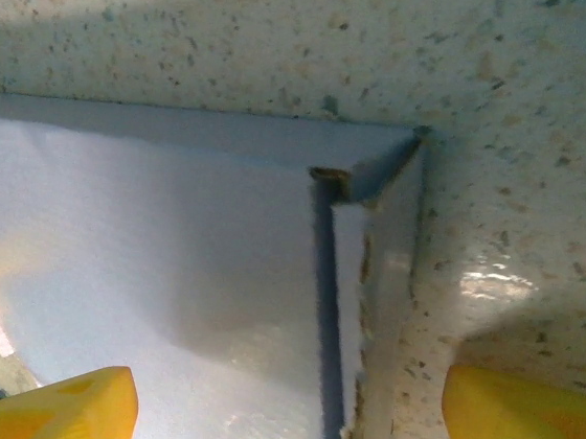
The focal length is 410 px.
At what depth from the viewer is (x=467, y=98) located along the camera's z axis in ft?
0.23

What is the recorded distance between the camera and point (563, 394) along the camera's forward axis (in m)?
0.07

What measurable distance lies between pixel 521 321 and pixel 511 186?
2.8 cm

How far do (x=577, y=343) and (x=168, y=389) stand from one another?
0.11 meters

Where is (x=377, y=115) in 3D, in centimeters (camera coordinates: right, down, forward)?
(1.6, -2.0, 8.1)

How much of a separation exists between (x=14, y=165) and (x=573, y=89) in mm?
138

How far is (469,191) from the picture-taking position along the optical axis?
7.6cm

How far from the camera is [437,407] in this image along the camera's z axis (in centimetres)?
10.1

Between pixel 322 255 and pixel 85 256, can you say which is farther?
pixel 85 256

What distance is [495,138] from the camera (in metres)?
0.07

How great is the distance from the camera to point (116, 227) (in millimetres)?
100

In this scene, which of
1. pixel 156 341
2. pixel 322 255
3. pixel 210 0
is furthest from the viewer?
pixel 156 341

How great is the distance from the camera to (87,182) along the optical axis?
0.327 feet

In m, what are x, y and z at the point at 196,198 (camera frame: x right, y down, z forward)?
(-0.018, -0.004, 0.078)

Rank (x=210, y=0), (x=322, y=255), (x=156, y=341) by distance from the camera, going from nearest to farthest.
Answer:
(x=322, y=255)
(x=210, y=0)
(x=156, y=341)

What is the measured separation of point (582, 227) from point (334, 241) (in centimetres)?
4.2

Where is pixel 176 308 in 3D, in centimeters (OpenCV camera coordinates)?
(-2.9, 2.2, 10.0)

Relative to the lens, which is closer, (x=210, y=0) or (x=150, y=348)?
(x=210, y=0)

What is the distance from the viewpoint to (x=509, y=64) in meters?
0.07

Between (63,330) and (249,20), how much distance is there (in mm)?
137

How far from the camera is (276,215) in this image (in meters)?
0.07

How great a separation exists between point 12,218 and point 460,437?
0.477ft

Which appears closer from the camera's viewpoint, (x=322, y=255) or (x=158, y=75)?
(x=322, y=255)
